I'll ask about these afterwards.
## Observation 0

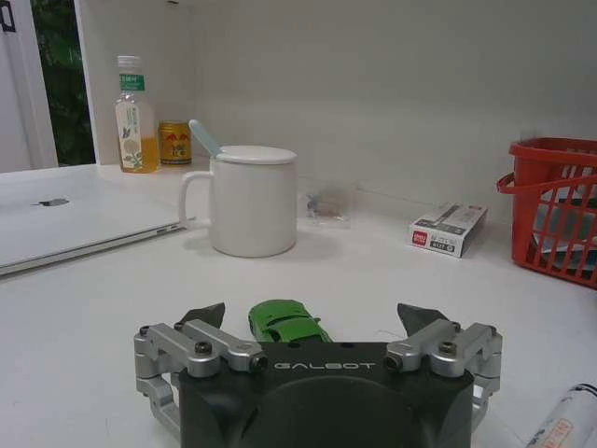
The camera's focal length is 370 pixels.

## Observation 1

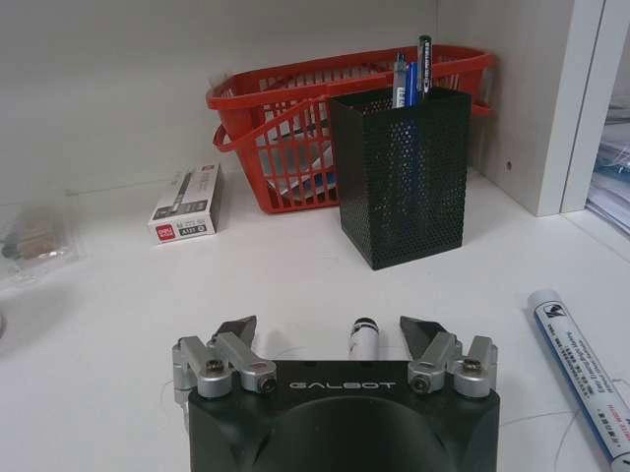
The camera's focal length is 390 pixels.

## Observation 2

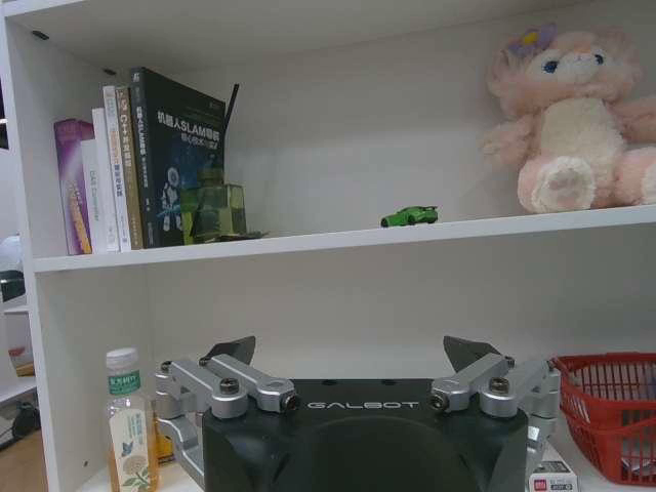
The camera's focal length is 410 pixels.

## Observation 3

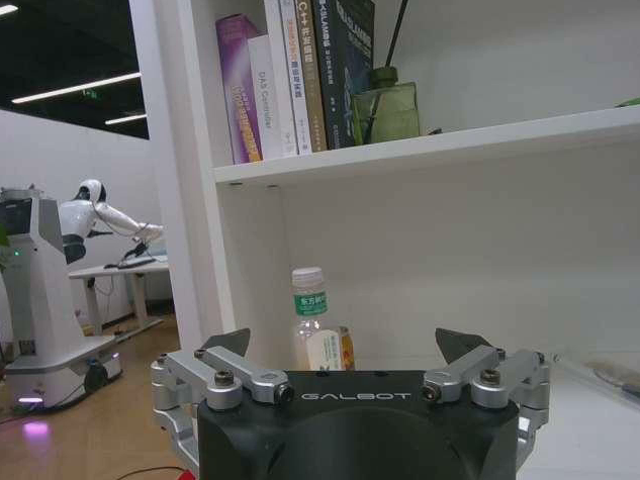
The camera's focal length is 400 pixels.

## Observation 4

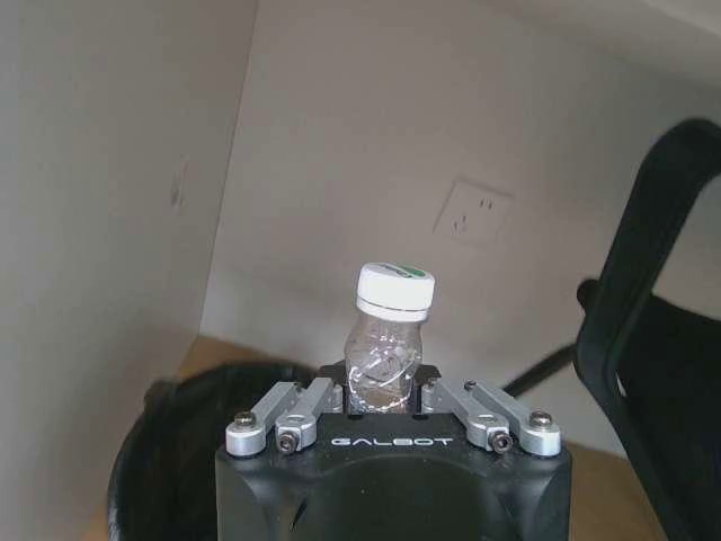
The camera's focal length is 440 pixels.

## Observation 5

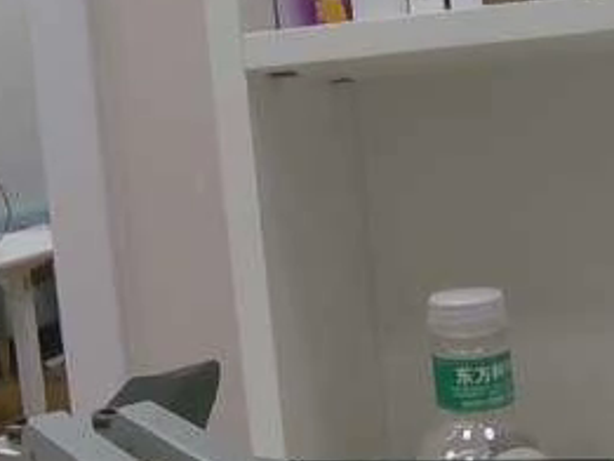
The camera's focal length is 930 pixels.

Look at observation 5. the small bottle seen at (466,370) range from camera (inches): 18.3
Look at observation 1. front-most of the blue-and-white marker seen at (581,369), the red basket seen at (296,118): blue-and-white marker
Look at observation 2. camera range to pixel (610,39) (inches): 21.5
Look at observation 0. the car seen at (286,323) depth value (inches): 8.2
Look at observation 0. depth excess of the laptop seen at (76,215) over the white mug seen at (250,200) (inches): 3.0
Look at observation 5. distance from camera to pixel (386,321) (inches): 27.6
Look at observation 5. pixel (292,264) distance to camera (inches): 20.1
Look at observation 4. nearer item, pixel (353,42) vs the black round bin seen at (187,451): black round bin seen at (187,451)
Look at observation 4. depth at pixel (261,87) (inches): 21.4
